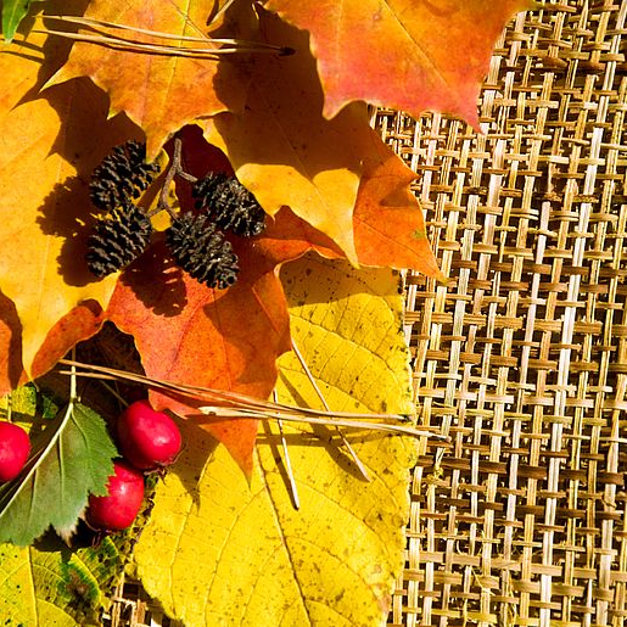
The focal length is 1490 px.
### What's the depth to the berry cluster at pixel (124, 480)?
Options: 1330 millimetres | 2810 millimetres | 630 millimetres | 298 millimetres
298 millimetres

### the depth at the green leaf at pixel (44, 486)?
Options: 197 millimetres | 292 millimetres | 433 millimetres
292 millimetres

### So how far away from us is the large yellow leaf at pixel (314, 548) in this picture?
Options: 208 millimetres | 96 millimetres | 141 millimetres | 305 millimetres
305 millimetres

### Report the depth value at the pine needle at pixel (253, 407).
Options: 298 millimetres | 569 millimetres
298 millimetres

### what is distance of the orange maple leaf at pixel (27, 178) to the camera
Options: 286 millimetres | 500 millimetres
286 millimetres

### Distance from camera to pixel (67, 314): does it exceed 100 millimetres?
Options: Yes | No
Yes

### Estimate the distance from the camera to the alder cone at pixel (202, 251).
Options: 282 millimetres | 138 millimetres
282 millimetres

